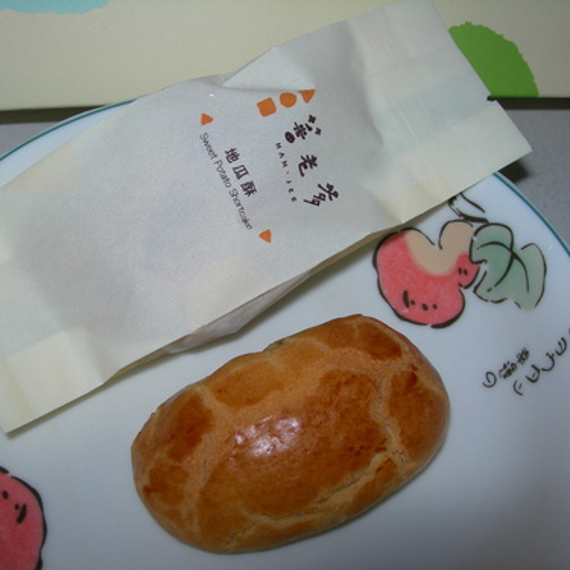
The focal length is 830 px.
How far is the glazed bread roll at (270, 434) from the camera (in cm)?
22.1
